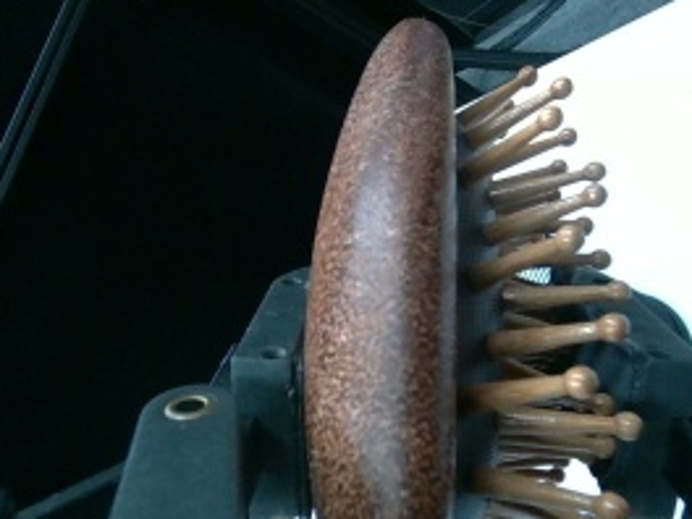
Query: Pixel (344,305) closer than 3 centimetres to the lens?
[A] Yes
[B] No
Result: B
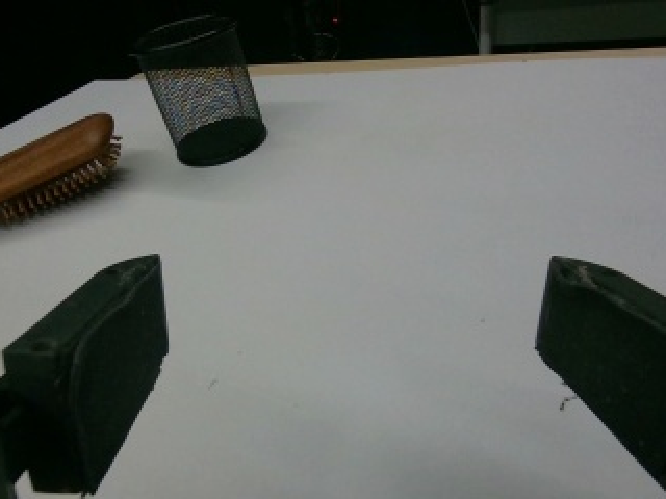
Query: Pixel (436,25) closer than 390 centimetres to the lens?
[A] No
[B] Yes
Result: B
